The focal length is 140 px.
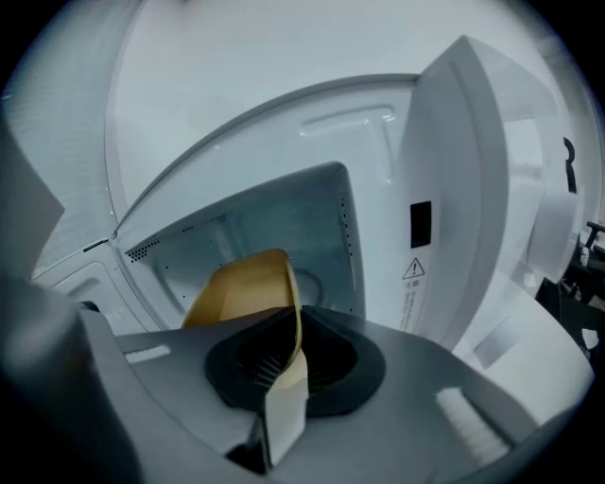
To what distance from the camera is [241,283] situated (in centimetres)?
18.3

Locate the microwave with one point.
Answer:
[369,171]

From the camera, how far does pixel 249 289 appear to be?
0.583 ft

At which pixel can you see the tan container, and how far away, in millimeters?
(241, 288), 180 millimeters

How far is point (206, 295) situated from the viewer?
15.3 cm

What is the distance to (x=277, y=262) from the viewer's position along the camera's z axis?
0.185 metres
